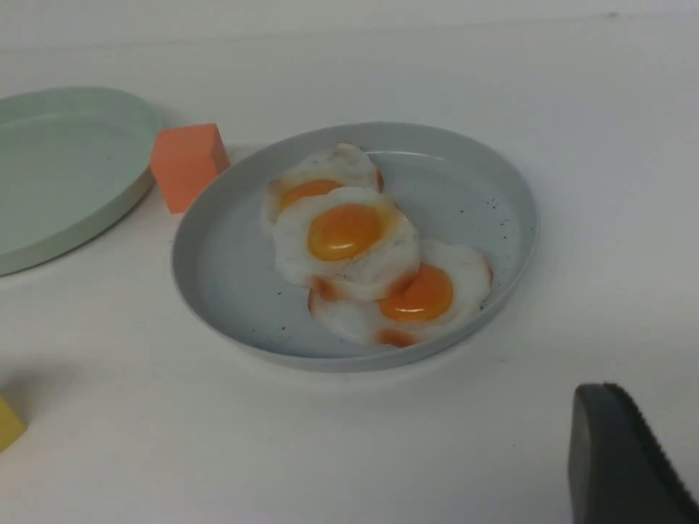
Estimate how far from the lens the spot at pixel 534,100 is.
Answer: It's about 44.5 cm away.
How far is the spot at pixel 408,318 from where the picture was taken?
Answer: About 29.5 cm from the camera.
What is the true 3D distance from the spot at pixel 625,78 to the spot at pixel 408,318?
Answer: ~27.4 cm
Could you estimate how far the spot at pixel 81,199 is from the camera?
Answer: Looks like 42.1 cm.
